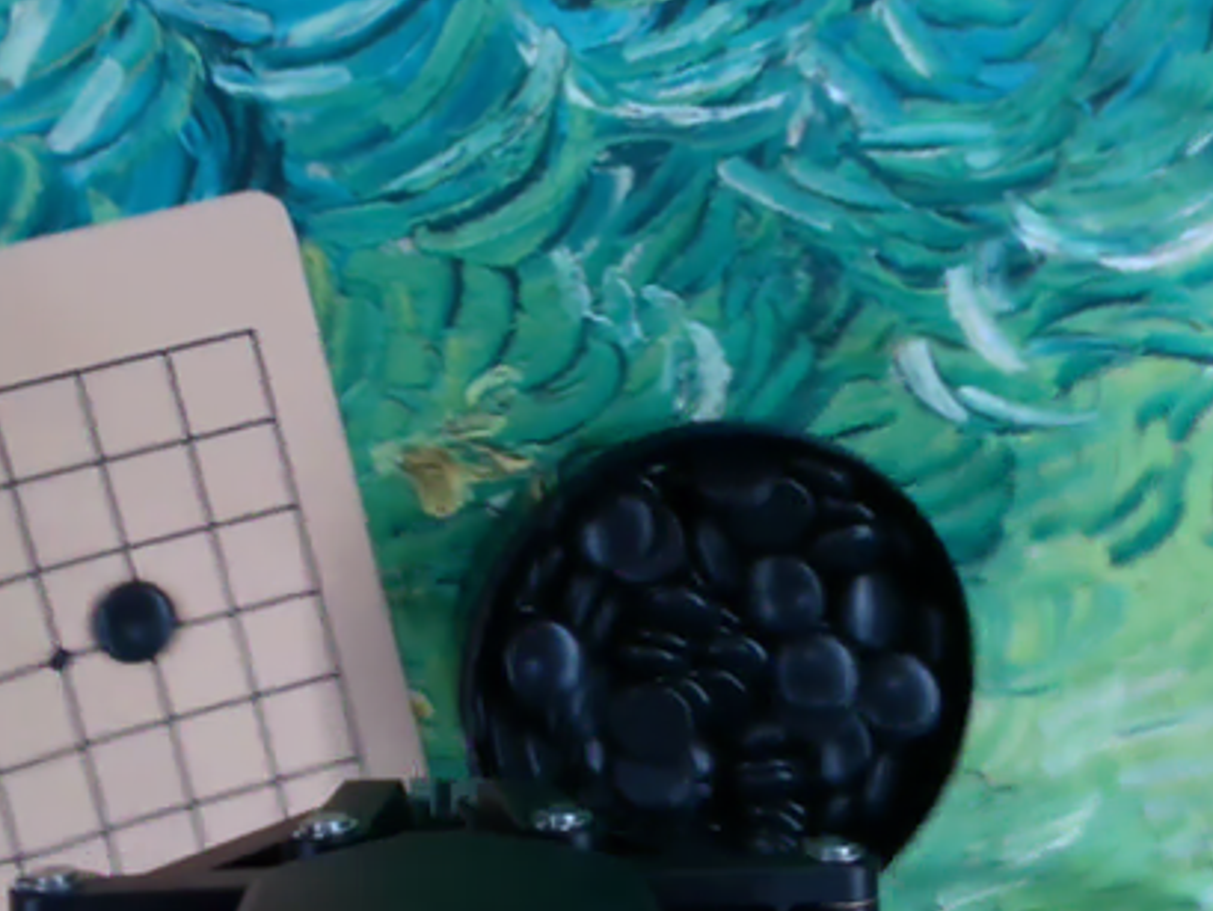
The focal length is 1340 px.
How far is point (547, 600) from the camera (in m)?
0.332
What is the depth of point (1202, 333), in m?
0.386
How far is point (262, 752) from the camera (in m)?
0.363
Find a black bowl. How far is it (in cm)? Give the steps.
Pixel: (716, 666)
Endpoints: (470, 618), (970, 655)
Apparent size = sqrt((970 - 470)**2 + (655 - 618)**2) = 501 px
Actual size ~ 12.9 cm
Distance = focal length * actual size / apparent size = 1340 * 12.9 / 501 = 34.5 cm
